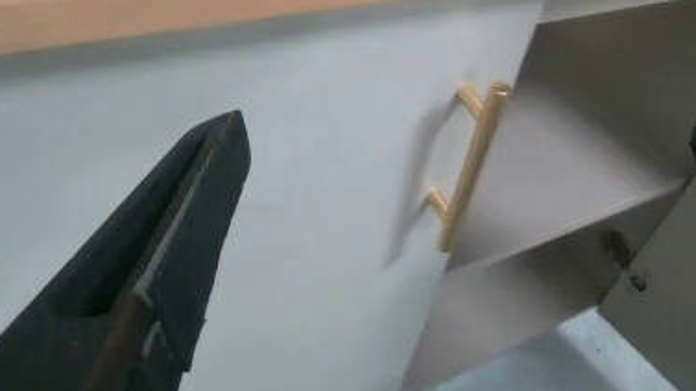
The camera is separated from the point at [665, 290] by 74.8 cm.
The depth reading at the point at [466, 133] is 36.5 cm.
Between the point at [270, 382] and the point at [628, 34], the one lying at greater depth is the point at [628, 34].
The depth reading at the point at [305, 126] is 29.1 cm.
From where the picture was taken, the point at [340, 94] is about 28.5 cm away.
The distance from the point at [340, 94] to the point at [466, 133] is 11.1 cm.
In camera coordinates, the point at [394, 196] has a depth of 37.4 cm.
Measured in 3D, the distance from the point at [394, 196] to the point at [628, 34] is 48.8 cm.
